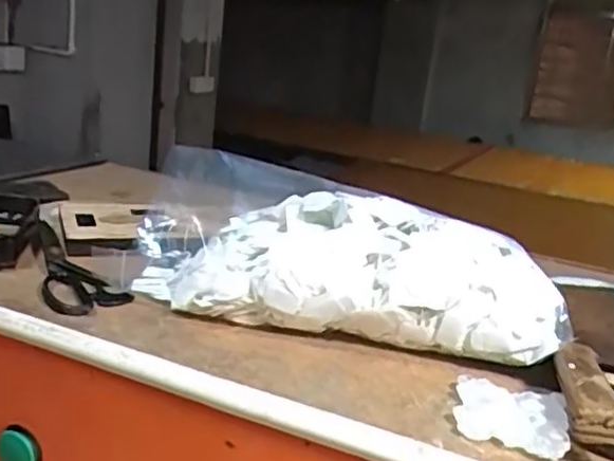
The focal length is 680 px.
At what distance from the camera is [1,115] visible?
216.8 centimetres

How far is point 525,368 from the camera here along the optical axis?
1.836 ft

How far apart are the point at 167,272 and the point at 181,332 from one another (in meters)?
0.11

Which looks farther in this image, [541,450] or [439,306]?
[439,306]

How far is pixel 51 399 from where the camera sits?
545 millimetres

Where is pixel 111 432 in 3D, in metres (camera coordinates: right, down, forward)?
(-0.153, 0.158, 0.530)

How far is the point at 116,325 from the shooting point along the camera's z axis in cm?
57.5

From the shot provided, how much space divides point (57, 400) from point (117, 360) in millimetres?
73

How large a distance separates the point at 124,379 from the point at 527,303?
1.067 feet

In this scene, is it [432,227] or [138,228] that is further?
[138,228]

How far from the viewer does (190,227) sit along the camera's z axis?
2.313ft

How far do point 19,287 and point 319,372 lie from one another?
29.7 centimetres

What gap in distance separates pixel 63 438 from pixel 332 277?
257 millimetres

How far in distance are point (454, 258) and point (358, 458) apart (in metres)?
0.20

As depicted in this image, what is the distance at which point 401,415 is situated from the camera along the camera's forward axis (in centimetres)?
49.0

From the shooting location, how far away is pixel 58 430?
0.55 m

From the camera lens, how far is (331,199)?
0.65 meters

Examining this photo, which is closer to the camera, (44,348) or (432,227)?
(44,348)

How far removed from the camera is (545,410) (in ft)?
1.61

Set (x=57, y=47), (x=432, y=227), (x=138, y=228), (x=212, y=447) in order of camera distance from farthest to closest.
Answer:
(x=57, y=47)
(x=138, y=228)
(x=432, y=227)
(x=212, y=447)

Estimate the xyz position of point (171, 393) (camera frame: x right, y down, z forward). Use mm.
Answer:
(-99, 120, 499)

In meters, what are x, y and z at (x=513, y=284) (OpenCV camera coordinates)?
(0.172, 0.045, 0.569)

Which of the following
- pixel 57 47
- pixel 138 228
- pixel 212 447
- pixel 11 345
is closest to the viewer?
pixel 212 447
